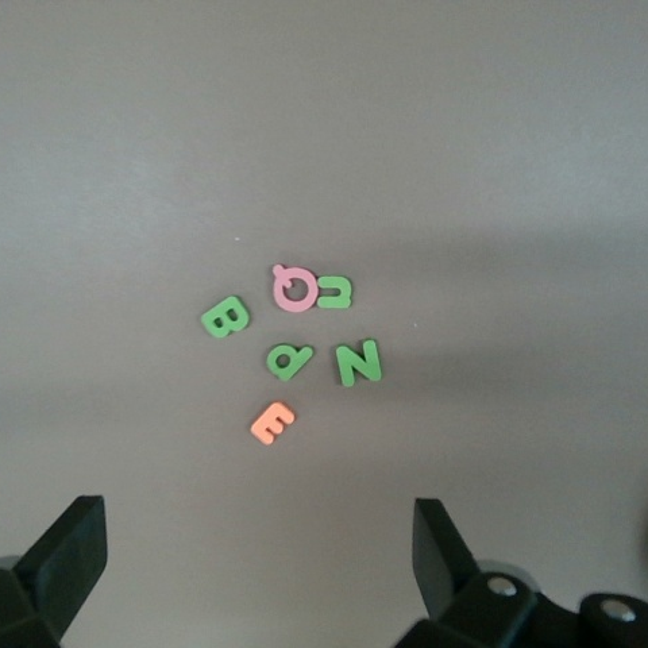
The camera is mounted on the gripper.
1. In the gripper frame, how far must I translate up or down so I'm aligned with the green letters located at (301, 355)?
a: up: 2.3 centimeters
b: down: 2.3 centimeters
a
2. In the direction the fingers point, how far is the green letters located at (301, 355) ahead of the jaws?
a: 6.9 centimeters
b: 12.7 centimeters
c: 23.1 centimeters
d: 42.1 centimeters
c
3. How big is the sideways gap from the hand to the green letters located at (301, 355), and which way, in centimetres?
right: 1.7 centimeters
